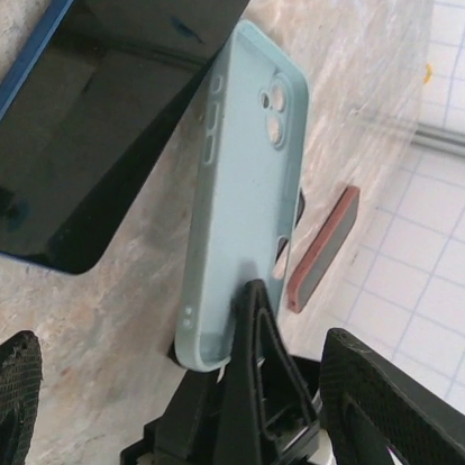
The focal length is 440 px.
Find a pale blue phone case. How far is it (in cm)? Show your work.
Pixel: (249, 190)
Edges: (224, 363), (268, 38)
Apparent size = √((268 − 224)² + (363 − 38)²) = 328 px
Real size ≈ 14.8 cm
Depth = focal length × real size / apparent size = 440 × 14.8 / 328 = 19.9 cm
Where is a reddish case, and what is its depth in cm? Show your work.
Pixel: (322, 252)
Edges: (288, 307), (359, 189)
Apparent size = √((359 − 288)² + (307 − 189)²) = 138 px
Real size ≈ 15.4 cm
Depth = focal length × real size / apparent size = 440 × 15.4 / 138 = 49.1 cm
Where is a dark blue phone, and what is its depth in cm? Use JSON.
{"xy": [98, 89], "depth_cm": 14.0}
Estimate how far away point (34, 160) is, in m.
0.131
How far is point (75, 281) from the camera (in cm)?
17.9
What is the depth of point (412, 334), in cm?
71.6
